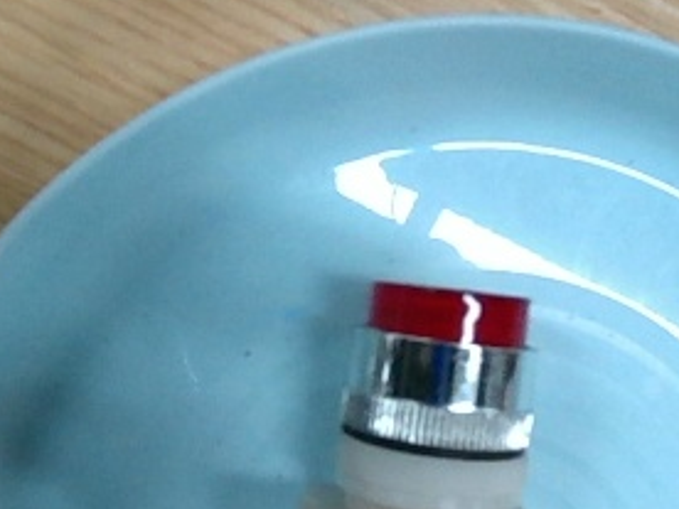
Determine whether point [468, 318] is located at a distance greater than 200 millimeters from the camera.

No.

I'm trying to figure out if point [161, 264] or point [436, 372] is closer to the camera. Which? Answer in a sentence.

Between point [436, 372] and point [161, 264], the nearer to the camera turns out to be point [436, 372].

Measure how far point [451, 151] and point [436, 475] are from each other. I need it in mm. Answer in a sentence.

From point [451, 151] to point [436, 475] it is 54 millimeters.

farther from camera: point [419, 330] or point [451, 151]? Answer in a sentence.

Measured from the camera, the farther of point [419, 330] and point [451, 151] is point [451, 151].

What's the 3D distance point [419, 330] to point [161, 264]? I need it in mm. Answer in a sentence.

A straight line from point [419, 330] to point [161, 264] would be 45 millimeters long.

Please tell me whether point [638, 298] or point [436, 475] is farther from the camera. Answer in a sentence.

Of point [638, 298] and point [436, 475], the camera is farther from point [638, 298].

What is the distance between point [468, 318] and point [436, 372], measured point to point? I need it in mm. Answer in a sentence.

Taking depth into account, point [468, 318] and point [436, 372] are 9 millimeters apart.

